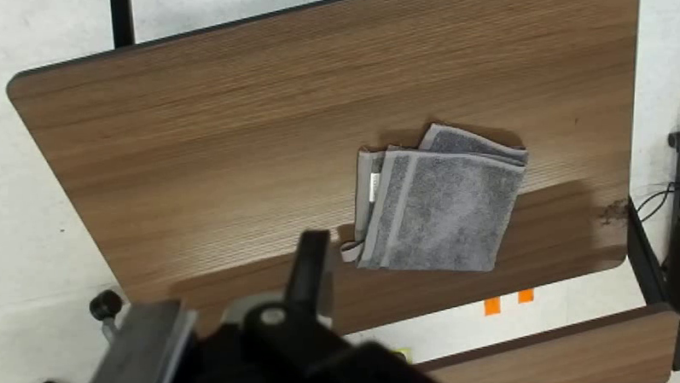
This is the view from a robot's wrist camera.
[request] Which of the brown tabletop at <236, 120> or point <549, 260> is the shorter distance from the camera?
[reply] Should be the brown tabletop at <236, 120>.
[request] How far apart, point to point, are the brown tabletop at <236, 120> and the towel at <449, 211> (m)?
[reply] Straight line: 0.271 m.
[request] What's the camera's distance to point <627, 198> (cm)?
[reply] That's 76.6 cm.
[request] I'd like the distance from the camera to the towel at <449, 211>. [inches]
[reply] I'd say 29.5 in.
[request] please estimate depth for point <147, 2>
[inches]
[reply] I'd say 48.9 in.
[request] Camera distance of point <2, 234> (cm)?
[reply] The depth is 154.5 cm.
